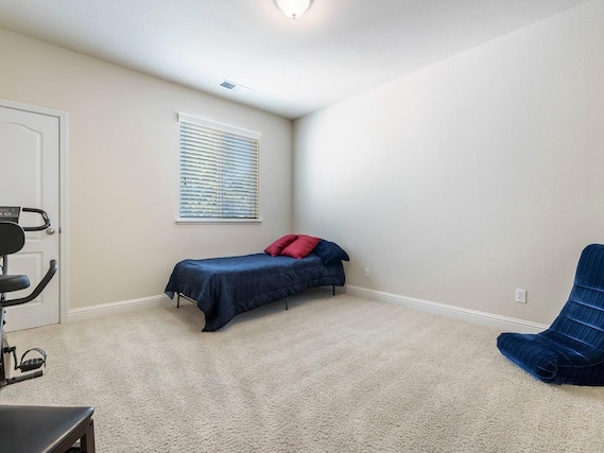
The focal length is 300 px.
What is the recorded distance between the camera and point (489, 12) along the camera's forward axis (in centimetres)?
239

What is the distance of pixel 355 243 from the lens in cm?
401

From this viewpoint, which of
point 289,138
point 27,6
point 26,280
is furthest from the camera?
point 289,138

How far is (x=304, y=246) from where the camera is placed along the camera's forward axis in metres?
3.90

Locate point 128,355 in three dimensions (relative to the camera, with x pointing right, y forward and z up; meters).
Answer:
(-1.28, 2.22, -0.96)

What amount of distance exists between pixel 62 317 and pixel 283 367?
2340 mm

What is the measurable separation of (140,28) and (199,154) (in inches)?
59.0

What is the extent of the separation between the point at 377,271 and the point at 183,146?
2.86 m

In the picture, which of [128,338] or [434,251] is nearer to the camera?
[128,338]

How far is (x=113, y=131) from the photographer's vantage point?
3144 millimetres

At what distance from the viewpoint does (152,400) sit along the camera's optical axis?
1.67 meters

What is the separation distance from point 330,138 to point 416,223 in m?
1.75

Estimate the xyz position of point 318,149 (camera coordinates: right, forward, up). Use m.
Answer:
(0.25, 4.45, 1.15)

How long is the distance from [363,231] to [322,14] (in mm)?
2410

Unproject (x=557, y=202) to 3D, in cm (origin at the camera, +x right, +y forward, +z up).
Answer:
(209, 247, 20)

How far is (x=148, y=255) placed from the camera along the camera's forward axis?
341cm

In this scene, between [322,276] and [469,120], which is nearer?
[469,120]

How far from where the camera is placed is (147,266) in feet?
11.2

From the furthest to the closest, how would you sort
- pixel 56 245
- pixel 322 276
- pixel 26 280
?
pixel 322 276 → pixel 56 245 → pixel 26 280

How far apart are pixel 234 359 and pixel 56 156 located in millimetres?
2545

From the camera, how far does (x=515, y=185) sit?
2.68 m

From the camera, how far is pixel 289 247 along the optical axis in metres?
3.98
